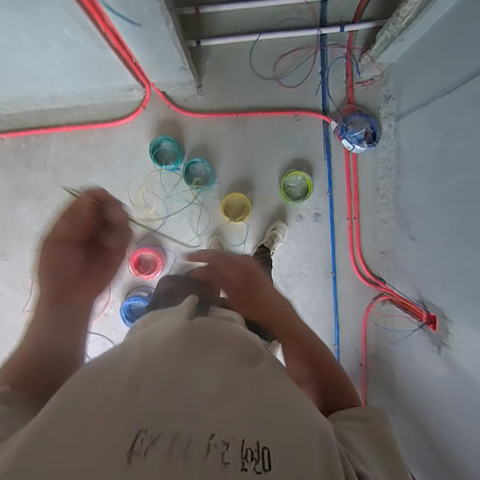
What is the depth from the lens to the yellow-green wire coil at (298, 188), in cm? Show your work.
Edges: (295, 169), (295, 203)
Real size parallel to the image plane: about 19.6 cm
Size in pixels = 203 - 169 = 34 px
Focal length: about 230 px
Distance from the camera = focal length * real size / size in pixels = 230 * 19.6 / 34 = 132.6 cm
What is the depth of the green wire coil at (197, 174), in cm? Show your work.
Edges: (182, 174), (215, 174)
Real size parallel to the image plane: about 18.7 cm
Size in pixels = 215 - 182 = 33 px
Distance from the camera = focal length * real size / size in pixels = 230 * 18.7 / 33 = 130.3 cm
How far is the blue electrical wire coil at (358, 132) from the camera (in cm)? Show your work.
Edges: (336, 132), (380, 132)
Real size parallel to the image plane: about 24.4 cm
Size in pixels = 380 - 336 = 44 px
Distance from the camera = focal length * real size / size in pixels = 230 * 24.4 / 44 = 127.5 cm
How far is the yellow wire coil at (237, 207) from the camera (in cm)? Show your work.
Edges: (236, 192), (236, 223)
Real size parallel to the image plane: about 17.7 cm
Size in pixels = 223 - 192 = 31 px
Distance from the camera = focal length * real size / size in pixels = 230 * 17.7 / 31 = 131.3 cm
